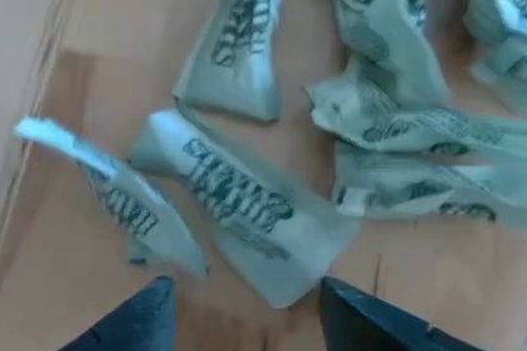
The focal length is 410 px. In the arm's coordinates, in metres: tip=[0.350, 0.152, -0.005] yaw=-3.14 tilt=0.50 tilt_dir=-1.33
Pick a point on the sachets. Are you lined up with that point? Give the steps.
Sachets: pixel (233, 201)
Where the gripper would land: (250, 292)
Offset right in the picture ~ -0.004 m
Offset up in the picture ~ 0.024 m
Picture right, in the arm's axes = (cos(yaw), sin(yaw)) = (cos(-3.14), sin(-3.14)) = (-1.000, -0.002)
Picture up, in the arm's axes = (-sin(yaw), cos(yaw)) = (0.002, -1.000)
Move = offset right * picture right + offset up * picture up = -0.004 * (-1.000, -0.002) + 0.024 * (0.002, -1.000) = (0.004, -0.024) m
Target = tip + move = (0.350, 0.152) + (0.004, -0.024) = (0.354, 0.128) m
Distance to move = sqrt(0.004**2 + (-0.024)**2) = 0.024 m
Lined up (within 0.02 m)? 0.024 >= 0.02, so no
